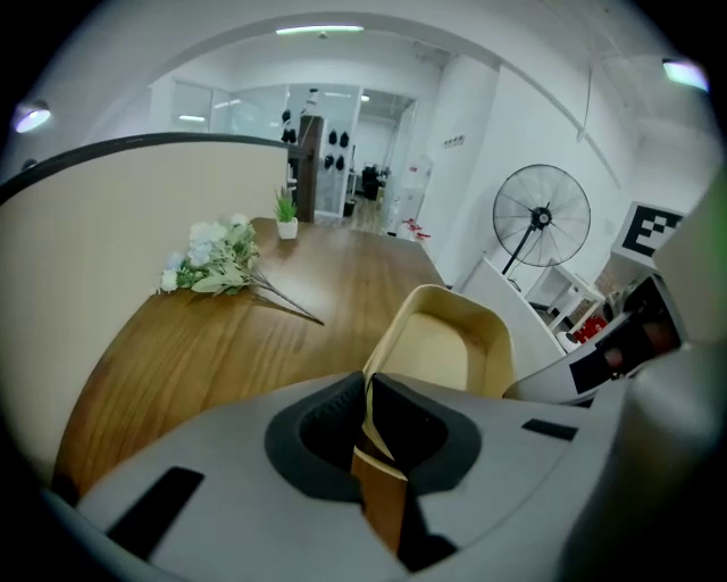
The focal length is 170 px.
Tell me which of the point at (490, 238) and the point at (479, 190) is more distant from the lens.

point at (490, 238)

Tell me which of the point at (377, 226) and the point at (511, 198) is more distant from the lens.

point at (377, 226)

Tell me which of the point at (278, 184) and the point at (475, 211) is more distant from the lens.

point at (475, 211)

